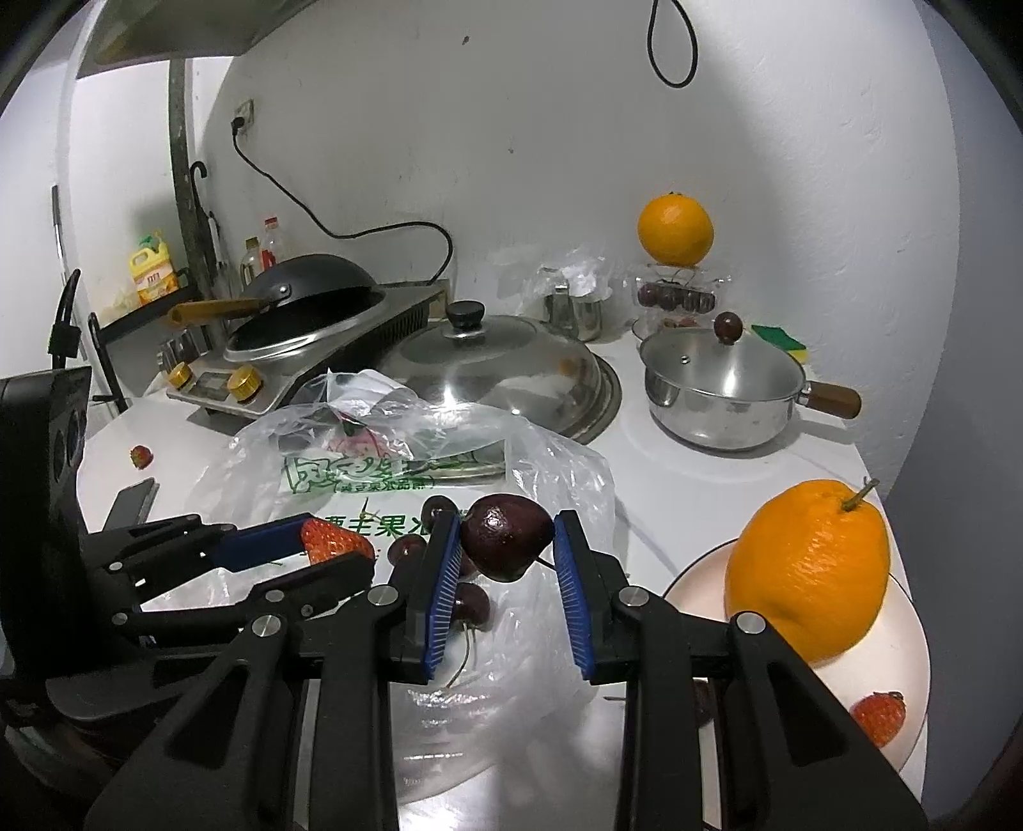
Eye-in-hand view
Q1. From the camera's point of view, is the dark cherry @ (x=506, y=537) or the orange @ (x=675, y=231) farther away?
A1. The orange

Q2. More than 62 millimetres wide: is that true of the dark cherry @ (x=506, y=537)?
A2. No

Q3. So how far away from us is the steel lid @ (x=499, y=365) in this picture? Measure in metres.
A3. 0.38 metres

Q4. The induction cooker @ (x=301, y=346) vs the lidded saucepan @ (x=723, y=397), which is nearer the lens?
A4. The lidded saucepan

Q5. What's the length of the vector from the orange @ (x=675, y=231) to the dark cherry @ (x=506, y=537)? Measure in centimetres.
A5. 41 centimetres

